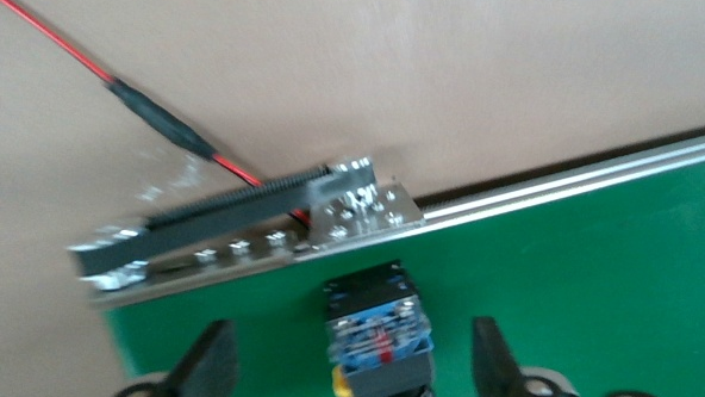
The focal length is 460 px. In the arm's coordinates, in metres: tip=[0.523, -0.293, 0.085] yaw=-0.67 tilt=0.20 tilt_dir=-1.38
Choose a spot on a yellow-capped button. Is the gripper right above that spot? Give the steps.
Yellow-capped button: pixel (378, 339)
Going straight down, the gripper lands at: (355, 333)
Error right in the image: about 0.008 m
Error up in the image: about 0.000 m
Image right, in the arm's axes = (cos(yaw), sin(yaw)) = (cos(-0.67), sin(-0.67)) = (0.784, -0.621)
Image up, in the arm's axes = (-sin(yaw), cos(yaw)) = (0.621, 0.784)
Move = error right * image right + error up * image up = 0.008 * (0.784, -0.621) + 0.000 * (0.621, 0.784) = (0.006, -0.005) m
Goal = tip + move = (0.523, -0.293) + (0.006, -0.005) = (0.529, -0.298) m
Length of the move = sqrt(0.006^2 + (-0.005)^2) = 0.008 m
Lined up (within 0.02 m)? 0.008 < 0.02, so yes
